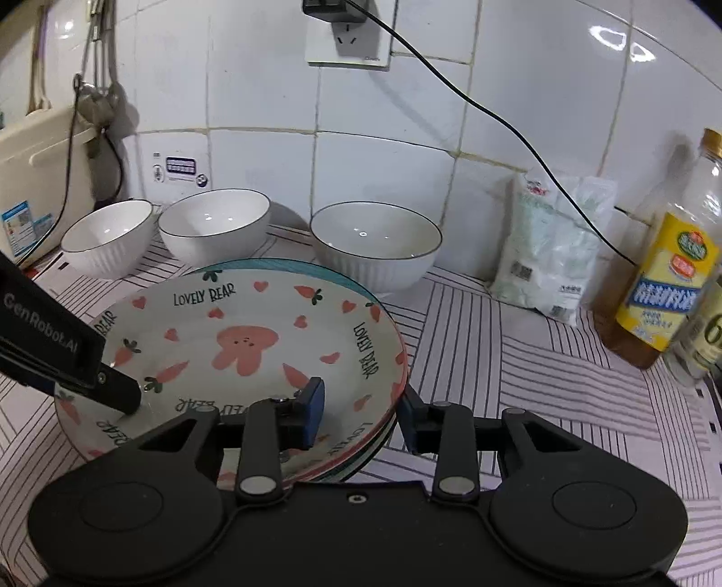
How far back from the lens is the surface at <292, 438>? A rough figure will do.
0.09m

At what distance from the camera does the surface at <427, 221> appear? A rough figure will do.
0.30m

What's the depth to the surface at <310, 34>? A rough figure will do.
0.24m

Where along the depth axis is the surface at <112, 267>, counting from the camera? A rough figure will do.
0.26m

camera to the surface at <365, 104> distance pls
A rough figure will do.
0.27m

How far off is the surface at <427, 221> from the surface at <365, 104>? A rough figure will do.
0.13m

